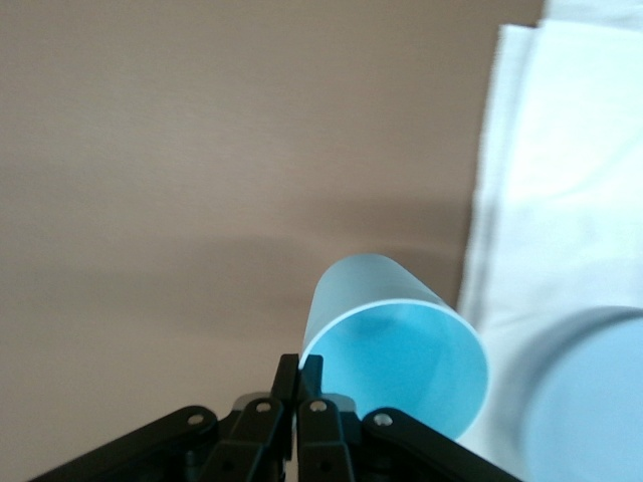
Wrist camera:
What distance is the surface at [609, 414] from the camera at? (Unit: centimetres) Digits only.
31.9
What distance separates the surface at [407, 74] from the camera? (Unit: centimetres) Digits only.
28.4
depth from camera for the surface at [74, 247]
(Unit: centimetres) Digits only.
30.0
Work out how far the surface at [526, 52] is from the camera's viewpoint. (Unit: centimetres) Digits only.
28.2
